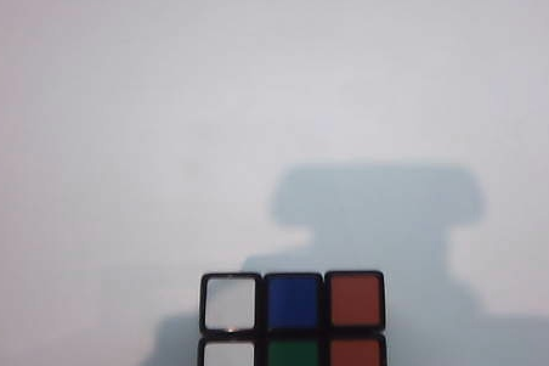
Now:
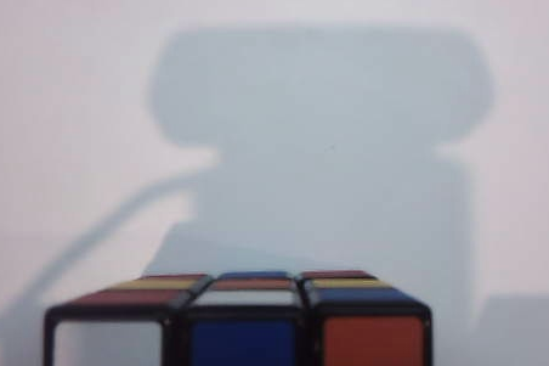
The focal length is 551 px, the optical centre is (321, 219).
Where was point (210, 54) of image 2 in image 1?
[270, 157]
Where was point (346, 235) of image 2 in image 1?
[352, 260]
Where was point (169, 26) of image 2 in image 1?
[247, 143]
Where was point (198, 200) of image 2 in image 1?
[263, 240]
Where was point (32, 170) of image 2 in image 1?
[169, 225]
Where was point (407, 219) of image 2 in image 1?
[389, 249]
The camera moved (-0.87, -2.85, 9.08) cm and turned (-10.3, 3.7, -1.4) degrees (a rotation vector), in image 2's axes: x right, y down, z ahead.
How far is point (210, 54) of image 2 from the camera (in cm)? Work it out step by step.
In image 1: (270, 157)
Lens distortion: small
With the camera's turn undone = (270, 157) rotated by (10.3, -3.7, 1.4) degrees = (234, 51)
Parallax in x = 234 - 210 = 24 px
Pixels from centre = 234 - 321 = -87 px
Depth = (focal length · move right - pixels from centre · move ahead) / parallax = (551 · (-0.87) - (-87) · 9.08) / 24 = (-479.37 - (-789.96)) / 24 = 310.59 / 24 = 12.9 cm
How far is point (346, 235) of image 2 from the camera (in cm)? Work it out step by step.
In image 1: (352, 260)
Lens distortion: small
With the camera's turn undone = (352, 260) rotated by (10.3, -3.7, 1.4) degrees = (317, 161)
Parallax in y = 161 - 235 = -74 px
Pixels from centre = 161 - 219 = -58 px
Depth = (focal length · move down - pixels from centre · move ahead) / parallax = (551 · (-2.85) - (-58) · 9.08) / (-74) = (-1570.35 - (-526.64)) / (-74) = -1043.71 / (-74) = 14.1 cm
